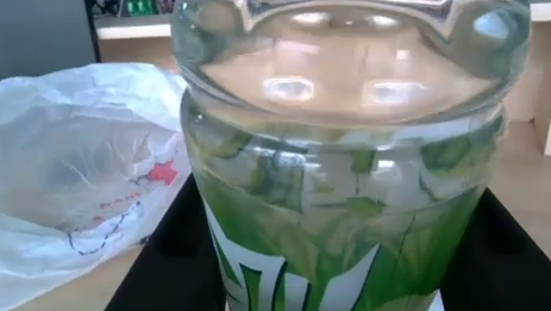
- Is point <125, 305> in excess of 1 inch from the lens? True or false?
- True
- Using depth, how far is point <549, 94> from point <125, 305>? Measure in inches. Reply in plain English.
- Straight line: 20.0 inches.
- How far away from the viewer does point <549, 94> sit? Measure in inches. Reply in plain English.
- Estimated at 17.1 inches.
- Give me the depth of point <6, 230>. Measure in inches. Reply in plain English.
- About 16.1 inches.
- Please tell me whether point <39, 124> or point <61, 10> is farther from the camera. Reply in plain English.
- Point <61, 10>, it's more distant.
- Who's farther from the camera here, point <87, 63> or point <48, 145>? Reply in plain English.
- It's point <87, 63>.
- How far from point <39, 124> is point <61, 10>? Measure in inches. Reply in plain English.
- Just about 10.3 inches.
